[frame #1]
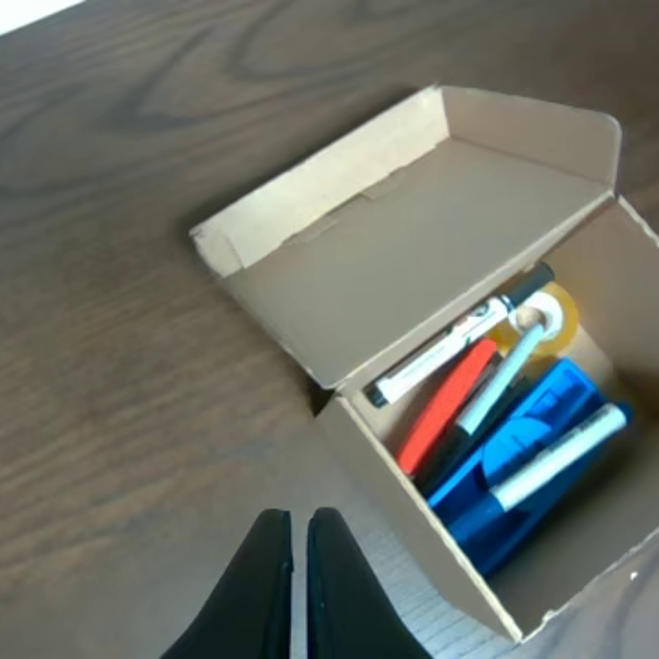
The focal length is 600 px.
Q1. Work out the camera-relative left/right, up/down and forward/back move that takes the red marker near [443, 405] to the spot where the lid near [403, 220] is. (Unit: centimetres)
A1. left 2.4 cm, up 11.1 cm and forward 0.2 cm

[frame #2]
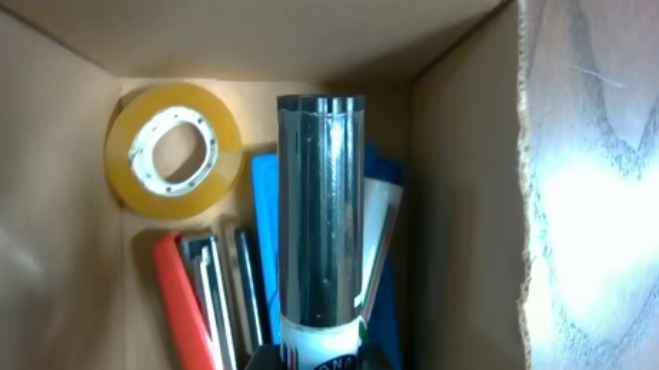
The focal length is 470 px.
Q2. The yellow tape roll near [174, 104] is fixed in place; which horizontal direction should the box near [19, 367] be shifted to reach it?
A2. right

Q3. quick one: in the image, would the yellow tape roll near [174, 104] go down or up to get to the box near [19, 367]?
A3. down

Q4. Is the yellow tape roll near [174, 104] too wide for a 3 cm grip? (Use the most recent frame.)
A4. yes

